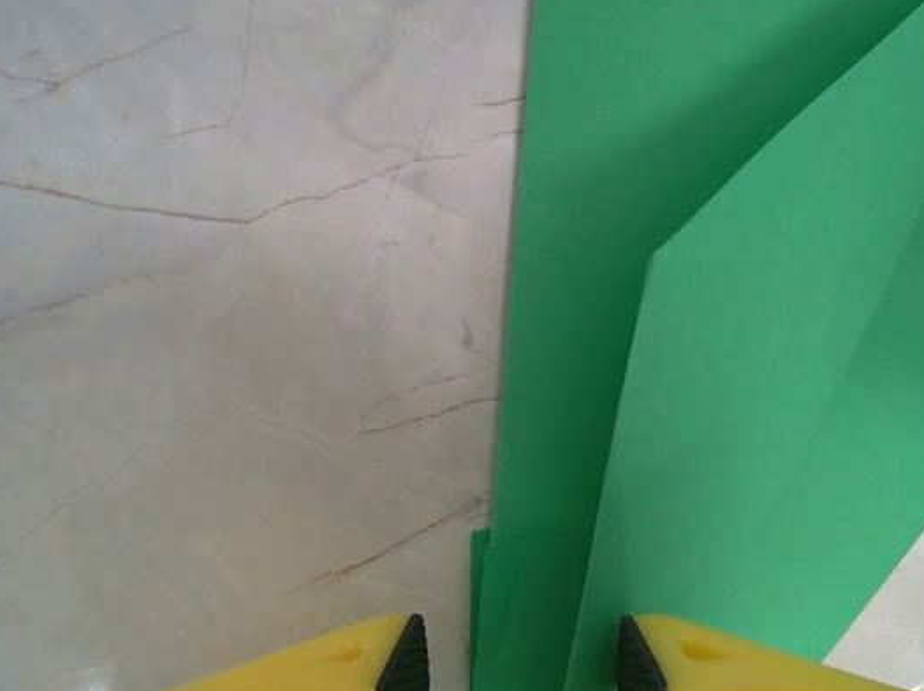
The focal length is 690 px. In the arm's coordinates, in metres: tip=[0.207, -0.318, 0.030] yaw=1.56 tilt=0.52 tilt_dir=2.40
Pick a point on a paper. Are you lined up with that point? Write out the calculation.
Paper: pixel (794, 422)
Where the gripper would land: (493, 617)
Offset right in the image: about 0.049 m
Offset up in the image: about 0.028 m
Image right, in the arm's axes = (cos(yaw), sin(yaw)) = (cos(1.56), sin(1.56)) = (0.011, 1.000)
Image up, in the arm's axes = (-sin(yaw), cos(yaw)) = (-1.000, 0.011)
Move = offset right * image right + offset up * image up = 0.049 * (0.011, 1.000) + 0.028 * (-1.000, 0.011) = (-0.027, 0.049) m
Goal = tip + move = (0.207, -0.318) + (-0.027, 0.049) = (0.180, -0.269) m
Distance to move = sqrt((-0.027)^2 + 0.049^2) = 0.056 m
Lined up (within 0.02 m)? 0.056 >= 0.02, so no
